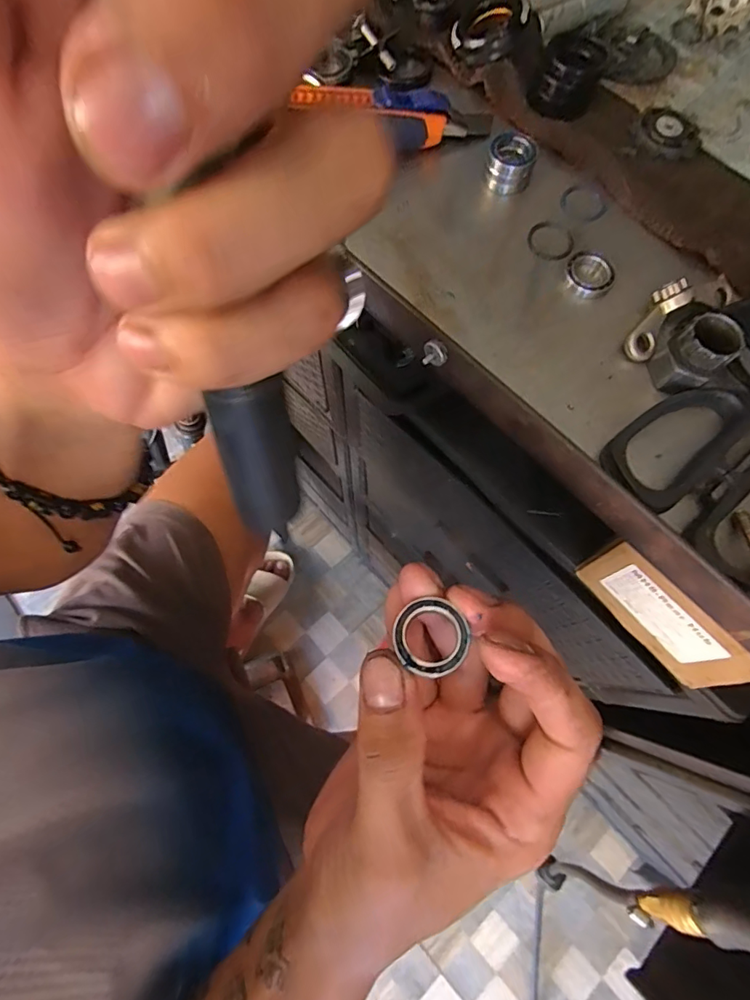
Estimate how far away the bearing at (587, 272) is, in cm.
24.1
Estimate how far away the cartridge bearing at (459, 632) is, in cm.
15.9
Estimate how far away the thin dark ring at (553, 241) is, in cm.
24.9
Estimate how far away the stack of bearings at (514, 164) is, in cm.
25.6
